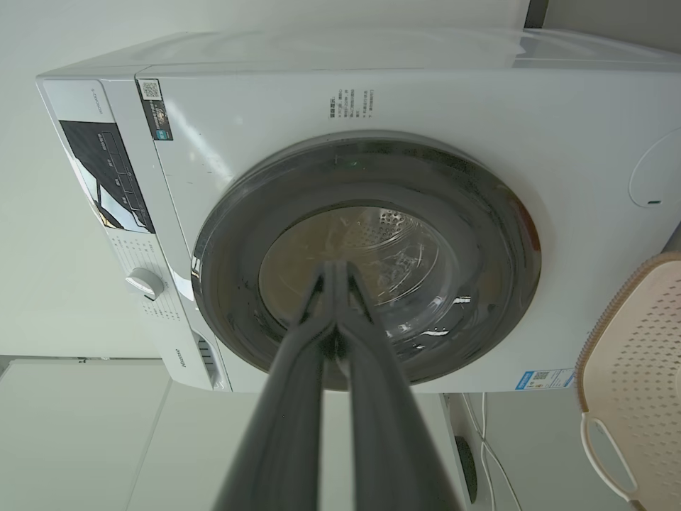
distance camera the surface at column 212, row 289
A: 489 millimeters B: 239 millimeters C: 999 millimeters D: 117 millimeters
A
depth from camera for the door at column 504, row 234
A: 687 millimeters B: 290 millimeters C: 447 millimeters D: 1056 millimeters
C
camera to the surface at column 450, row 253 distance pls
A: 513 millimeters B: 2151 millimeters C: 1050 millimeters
A
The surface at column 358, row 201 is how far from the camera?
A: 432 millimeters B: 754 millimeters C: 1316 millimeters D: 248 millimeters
A
